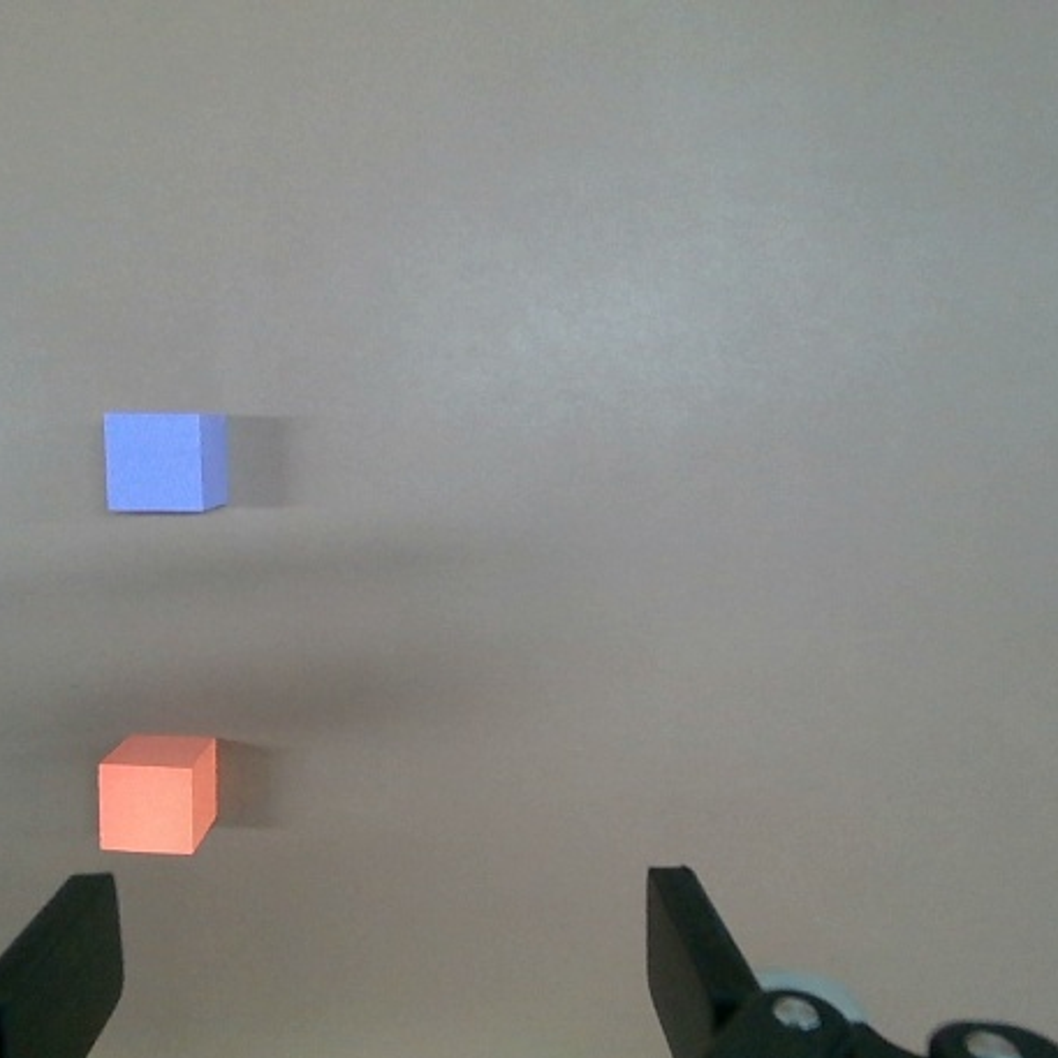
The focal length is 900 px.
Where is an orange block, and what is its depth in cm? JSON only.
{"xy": [156, 781], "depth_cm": 58.2}
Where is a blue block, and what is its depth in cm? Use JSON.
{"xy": [163, 457], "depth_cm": 54.8}
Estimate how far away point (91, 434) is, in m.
0.608
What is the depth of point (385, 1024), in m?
0.679
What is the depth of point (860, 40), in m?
0.555
